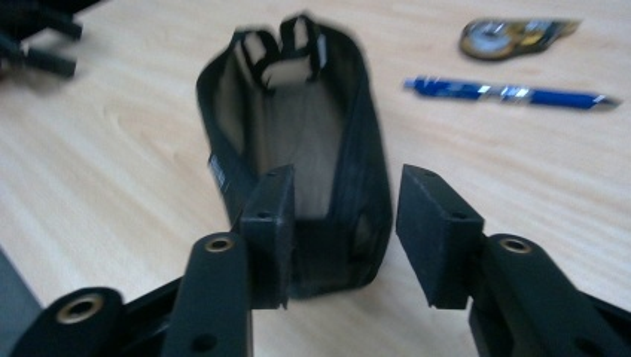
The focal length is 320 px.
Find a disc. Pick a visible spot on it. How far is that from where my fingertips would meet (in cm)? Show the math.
Where the fingertips would meet: pixel (340, 197), depth ≈ 11.2 cm
Disc: pixel (512, 36), depth ≈ 27.7 cm
Ahead = object depth - fingertip depth = 27.7 - 11.2 = 16.5 cm
Right of the fingertips ≈ 16.2 cm
Down from the fingertips ≈ -12.9 cm
Distance = √(ahead² + right² + down²) = √(16.5² + 16.2² + (-12.9)²) = 26.5 cm
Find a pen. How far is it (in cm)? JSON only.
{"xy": [512, 92], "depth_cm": 24.0}
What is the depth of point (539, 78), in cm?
26.0
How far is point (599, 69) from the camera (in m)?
0.256
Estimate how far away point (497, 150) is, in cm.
22.1
